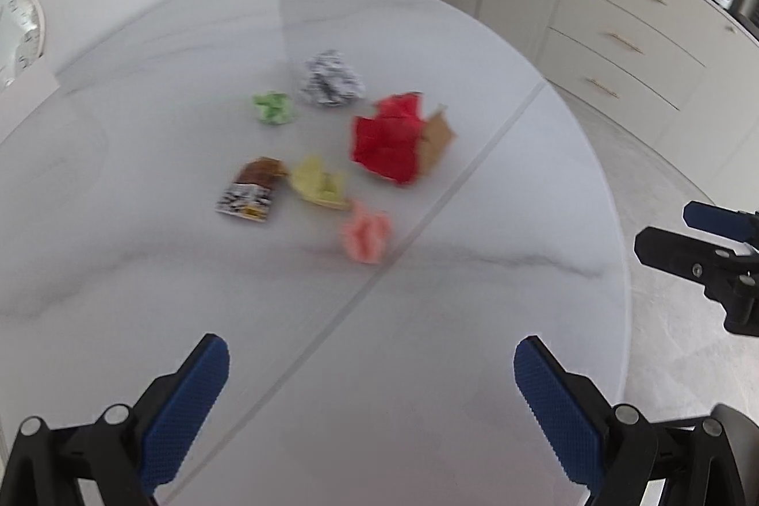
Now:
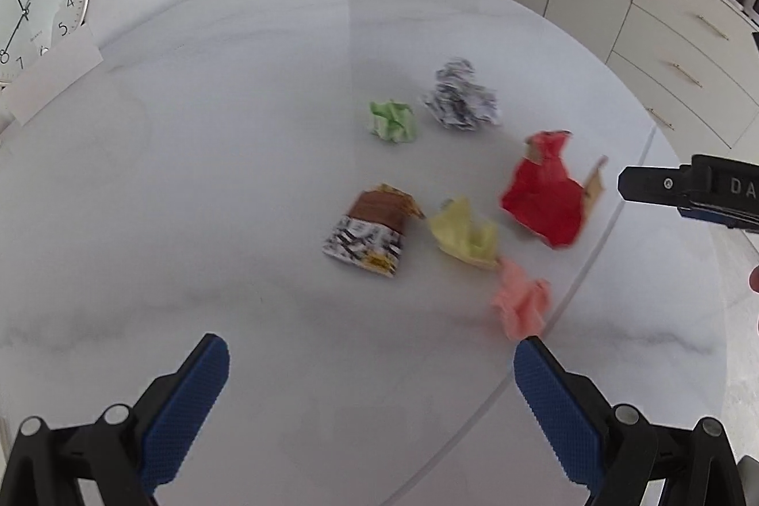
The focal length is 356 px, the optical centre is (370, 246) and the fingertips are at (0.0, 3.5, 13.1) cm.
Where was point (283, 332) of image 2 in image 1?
[187, 272]
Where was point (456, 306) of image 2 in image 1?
[313, 239]
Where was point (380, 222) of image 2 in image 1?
[254, 183]
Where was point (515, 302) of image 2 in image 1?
[354, 229]
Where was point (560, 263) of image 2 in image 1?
[408, 199]
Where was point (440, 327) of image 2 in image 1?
[299, 256]
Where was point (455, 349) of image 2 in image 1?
[311, 272]
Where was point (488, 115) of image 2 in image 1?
[352, 91]
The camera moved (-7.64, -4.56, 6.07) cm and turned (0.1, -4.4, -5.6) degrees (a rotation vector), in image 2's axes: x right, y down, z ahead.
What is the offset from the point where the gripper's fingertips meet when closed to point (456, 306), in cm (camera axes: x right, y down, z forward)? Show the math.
Same point in image 1: (313, 239)
Lens distortion: small
Without the rotation = (313, 239) rotated by (-0.1, 4.4, 5.6) degrees = (342, 236)
Disparity in x = 342 - 456 = -114 px
Pixels from centre = 342 - 370 = -28 px
Depth = (focal length × move right - pixels from centre × move ahead) / disparity = (356 × (-7.64) - (-28) × 6.07) / (-114) = (-2719.84 - (-169.96)) / (-114) = -2549.88 / (-114) = 22.4 cm
Right of the camera ≈ 5.6 cm
Down from the camera ≈ 3.9 cm
From the fingertips = (right, down, depth) - fingertips = (5.6, 3.9, 22.4) - (0.0, 3.5, 13.1) = (5.6, 0.4, 9.3) cm
Between the fingers? no
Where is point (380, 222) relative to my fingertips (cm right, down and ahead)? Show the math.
Same point in image 1: (254, 183)
Lens distortion: too large to triangulate
Estimated depth ≈ 22.9 cm
Right of the camera = (x - centre x) × depth / focal length = (380 - 370) × 22.9 / 356 = 0.6 cm
Down from the camera = (y - centre y) × depth / focal length = (222 - 246) × 22.9 / 356 = -1.5 cm
From the fingertips = (right, down, depth) - fingertips = (0.6, -1.5, 22.9) - (0.0, 3.5, 13.1) = (0.6, -5.0, 9.8) cm
Between the fingers? no
